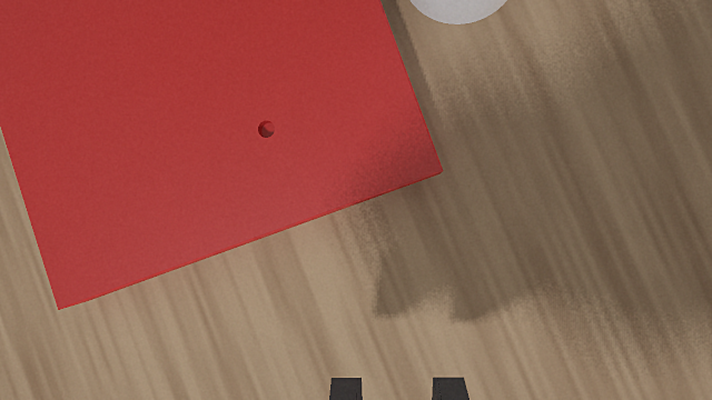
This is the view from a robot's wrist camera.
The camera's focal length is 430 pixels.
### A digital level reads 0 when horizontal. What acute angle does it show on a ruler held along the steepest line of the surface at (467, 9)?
86 deg

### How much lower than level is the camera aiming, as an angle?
83 deg

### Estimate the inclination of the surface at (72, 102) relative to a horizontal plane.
0 deg

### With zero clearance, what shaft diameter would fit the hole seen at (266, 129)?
0.005m

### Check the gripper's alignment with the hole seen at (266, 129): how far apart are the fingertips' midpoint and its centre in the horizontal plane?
0.076m

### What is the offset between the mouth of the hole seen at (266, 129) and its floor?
0.003m

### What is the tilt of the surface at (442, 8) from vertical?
4 deg

